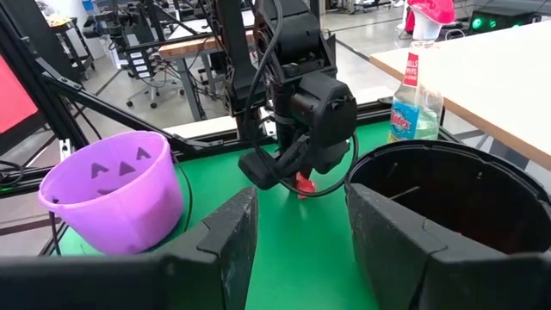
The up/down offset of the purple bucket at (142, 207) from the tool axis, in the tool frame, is 14.3 centimetres down.
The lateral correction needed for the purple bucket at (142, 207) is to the left.
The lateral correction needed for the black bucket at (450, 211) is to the right.
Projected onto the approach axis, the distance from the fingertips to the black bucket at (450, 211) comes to 20.8 centimetres.
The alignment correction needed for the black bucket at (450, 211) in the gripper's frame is 21.2 centimetres right and 13.7 centimetres down.
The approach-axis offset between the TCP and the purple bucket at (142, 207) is 22.6 centimetres.
